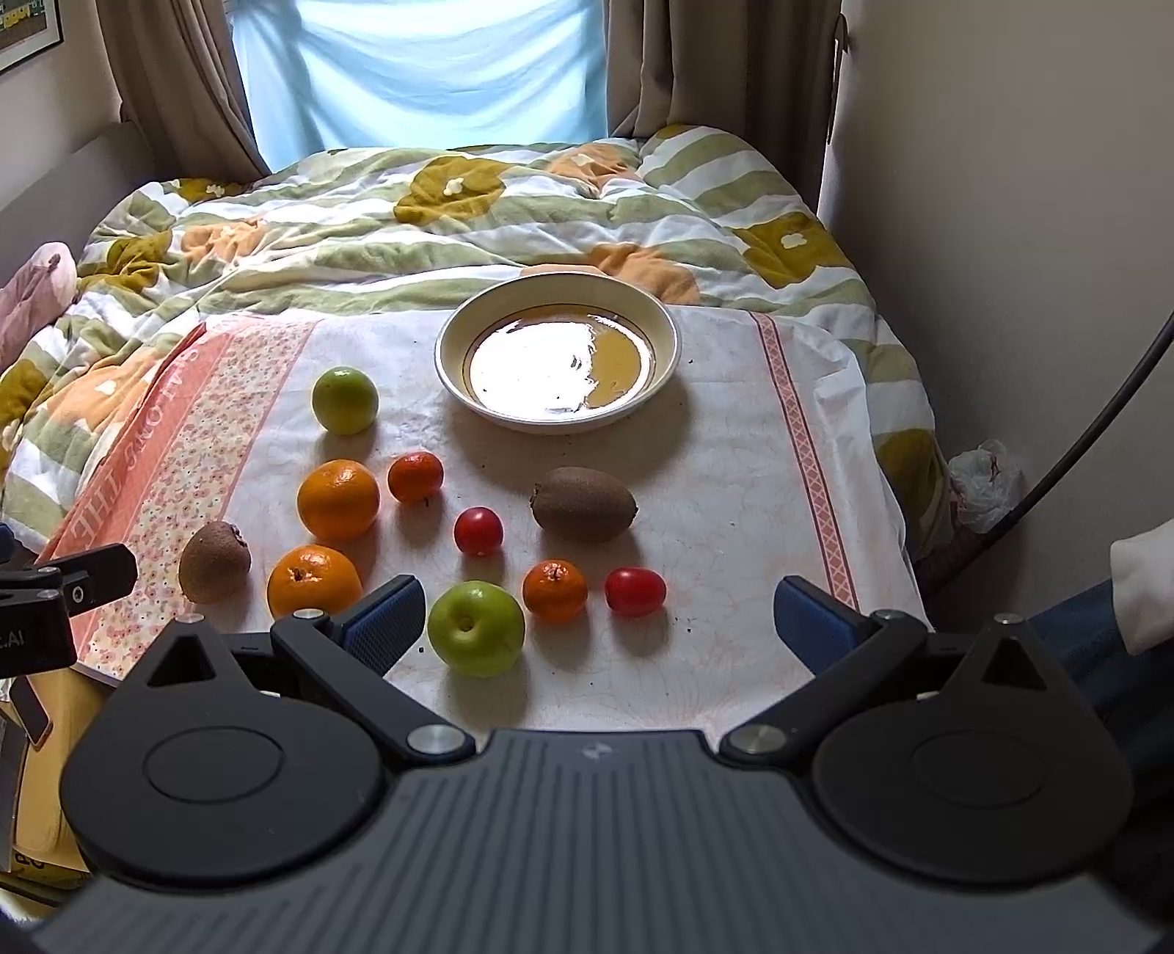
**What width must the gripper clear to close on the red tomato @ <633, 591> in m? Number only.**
0.036

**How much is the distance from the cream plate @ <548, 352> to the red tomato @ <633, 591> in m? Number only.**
0.237

